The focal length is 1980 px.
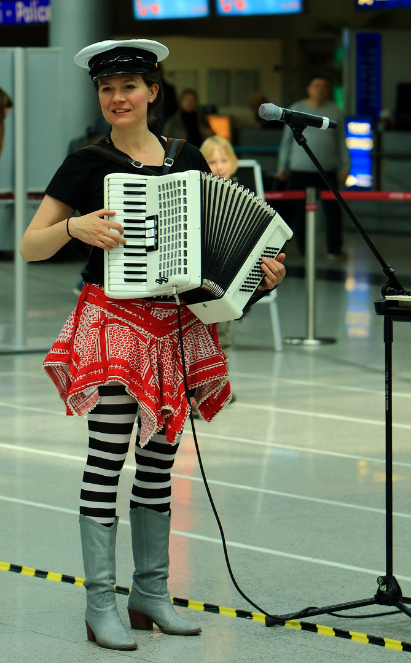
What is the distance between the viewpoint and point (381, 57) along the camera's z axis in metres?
39.7

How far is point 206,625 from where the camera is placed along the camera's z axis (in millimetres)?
6332

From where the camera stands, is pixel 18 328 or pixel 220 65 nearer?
pixel 18 328

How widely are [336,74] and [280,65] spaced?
6.69ft

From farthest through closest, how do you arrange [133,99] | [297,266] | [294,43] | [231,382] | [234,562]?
[294,43]
[297,266]
[231,382]
[234,562]
[133,99]

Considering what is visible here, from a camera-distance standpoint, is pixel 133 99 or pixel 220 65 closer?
pixel 133 99

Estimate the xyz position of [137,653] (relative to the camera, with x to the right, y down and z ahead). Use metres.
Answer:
(-0.20, 0.96, 5.91)

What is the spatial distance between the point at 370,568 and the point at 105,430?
185 centimetres

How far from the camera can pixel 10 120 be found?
1541cm

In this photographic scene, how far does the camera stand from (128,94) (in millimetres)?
5902

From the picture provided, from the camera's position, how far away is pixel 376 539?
7941 mm

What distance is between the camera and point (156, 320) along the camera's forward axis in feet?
19.5

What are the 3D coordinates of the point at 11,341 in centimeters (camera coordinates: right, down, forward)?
(-161, 8, 1639)

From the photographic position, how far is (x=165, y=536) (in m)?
6.23

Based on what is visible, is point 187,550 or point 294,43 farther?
point 294,43

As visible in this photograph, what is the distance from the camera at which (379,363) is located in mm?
14953

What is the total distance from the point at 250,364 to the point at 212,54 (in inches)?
1287

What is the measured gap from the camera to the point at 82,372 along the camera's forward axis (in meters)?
5.81

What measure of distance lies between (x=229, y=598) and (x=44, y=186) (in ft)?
31.2

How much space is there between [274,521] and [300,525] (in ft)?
0.48

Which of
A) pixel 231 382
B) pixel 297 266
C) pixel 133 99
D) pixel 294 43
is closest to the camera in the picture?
pixel 133 99

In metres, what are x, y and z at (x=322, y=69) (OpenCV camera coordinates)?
(2.81, -6.28, 47.50)

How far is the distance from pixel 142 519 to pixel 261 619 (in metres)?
0.58
